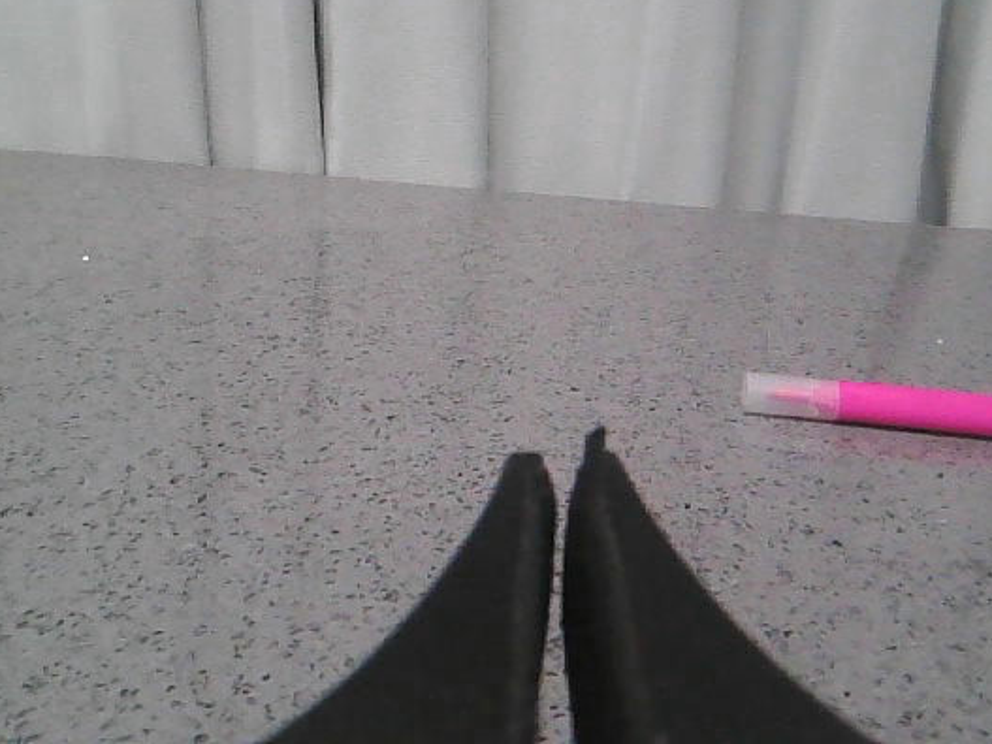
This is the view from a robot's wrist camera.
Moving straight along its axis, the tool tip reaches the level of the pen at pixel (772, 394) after 0.215m.
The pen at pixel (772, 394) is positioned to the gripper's right.
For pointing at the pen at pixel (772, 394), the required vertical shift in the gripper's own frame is down.
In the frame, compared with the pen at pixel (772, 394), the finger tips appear lower.
